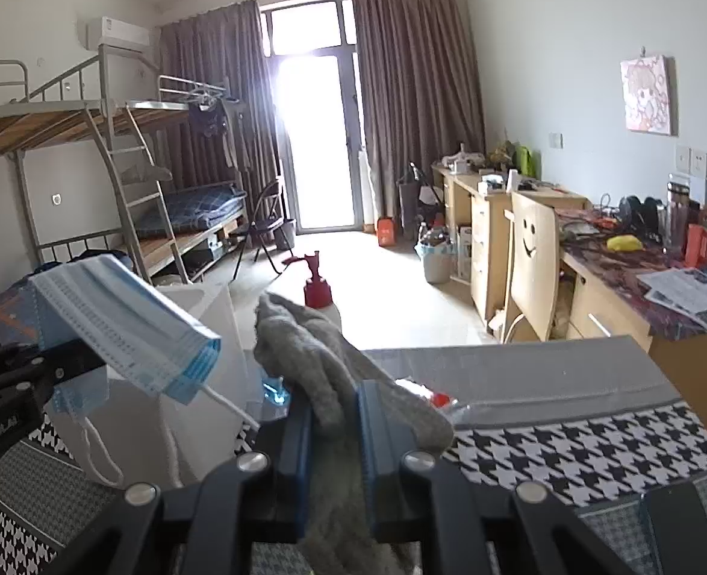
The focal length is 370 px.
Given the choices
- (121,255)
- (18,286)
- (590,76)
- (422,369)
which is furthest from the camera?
(121,255)

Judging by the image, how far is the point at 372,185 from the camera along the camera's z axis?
11.780 ft

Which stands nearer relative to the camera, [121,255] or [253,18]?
[121,255]

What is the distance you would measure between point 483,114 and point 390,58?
41.83 inches

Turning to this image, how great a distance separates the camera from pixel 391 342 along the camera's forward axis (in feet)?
6.380

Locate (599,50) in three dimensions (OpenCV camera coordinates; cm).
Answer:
(113.5, -107.9, 113.7)

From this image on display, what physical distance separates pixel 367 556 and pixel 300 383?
0.060 meters

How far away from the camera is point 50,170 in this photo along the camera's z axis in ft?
6.464

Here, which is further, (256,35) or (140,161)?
(256,35)

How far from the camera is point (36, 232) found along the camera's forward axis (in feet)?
6.047

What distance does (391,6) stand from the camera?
9.477ft

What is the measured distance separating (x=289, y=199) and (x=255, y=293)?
59.57 inches

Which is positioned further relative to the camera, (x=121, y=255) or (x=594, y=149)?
(x=121, y=255)

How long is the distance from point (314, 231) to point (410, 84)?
187.5 centimetres

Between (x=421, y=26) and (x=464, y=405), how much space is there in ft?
12.410

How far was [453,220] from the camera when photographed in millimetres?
2603

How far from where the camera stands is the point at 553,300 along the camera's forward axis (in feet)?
3.168

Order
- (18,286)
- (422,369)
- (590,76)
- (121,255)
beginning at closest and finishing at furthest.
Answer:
(422,369)
(18,286)
(590,76)
(121,255)

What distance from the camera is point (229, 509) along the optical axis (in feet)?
0.191

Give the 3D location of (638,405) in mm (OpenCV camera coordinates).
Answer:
(362, 144, 346)

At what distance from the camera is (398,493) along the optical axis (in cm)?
6.8

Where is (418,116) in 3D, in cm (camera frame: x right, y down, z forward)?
(65.0, -167.7, 332.8)

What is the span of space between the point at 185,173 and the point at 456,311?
3189mm
